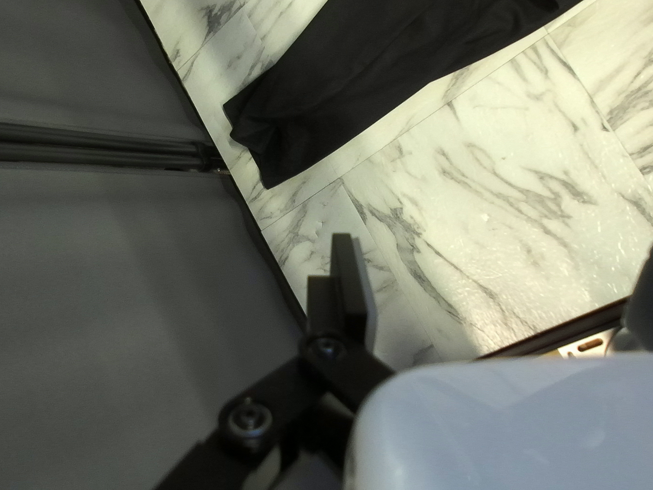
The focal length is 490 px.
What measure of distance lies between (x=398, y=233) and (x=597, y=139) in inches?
10.04

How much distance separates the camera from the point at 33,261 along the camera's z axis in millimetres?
462

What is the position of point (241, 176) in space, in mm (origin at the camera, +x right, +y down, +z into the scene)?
(-137, -109, 782)

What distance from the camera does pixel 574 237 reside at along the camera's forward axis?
602mm

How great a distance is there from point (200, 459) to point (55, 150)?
0.57 meters

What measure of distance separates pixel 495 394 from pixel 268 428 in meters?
0.04

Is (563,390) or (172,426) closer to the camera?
(563,390)

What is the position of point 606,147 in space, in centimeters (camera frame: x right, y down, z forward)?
(31.5, -11.0, 58.1)

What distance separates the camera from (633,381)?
76 mm

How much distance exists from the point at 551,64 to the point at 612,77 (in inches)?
2.59

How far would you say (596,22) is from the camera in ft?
1.88

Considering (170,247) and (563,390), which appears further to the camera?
(170,247)

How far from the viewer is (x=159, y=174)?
68.6 centimetres

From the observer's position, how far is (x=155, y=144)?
700 millimetres

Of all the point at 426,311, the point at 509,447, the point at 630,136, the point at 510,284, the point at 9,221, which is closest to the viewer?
the point at 509,447

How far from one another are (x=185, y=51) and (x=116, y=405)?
0.59 meters

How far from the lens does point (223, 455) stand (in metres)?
0.09

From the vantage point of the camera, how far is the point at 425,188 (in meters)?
0.67

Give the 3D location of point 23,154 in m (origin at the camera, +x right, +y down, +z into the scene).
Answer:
(-0.331, -0.099, 0.516)

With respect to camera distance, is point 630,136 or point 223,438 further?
point 630,136

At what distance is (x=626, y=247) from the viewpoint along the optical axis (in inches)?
22.94

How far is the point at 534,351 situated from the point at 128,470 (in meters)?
0.48

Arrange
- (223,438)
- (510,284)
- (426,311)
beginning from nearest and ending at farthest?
1. (223,438)
2. (510,284)
3. (426,311)
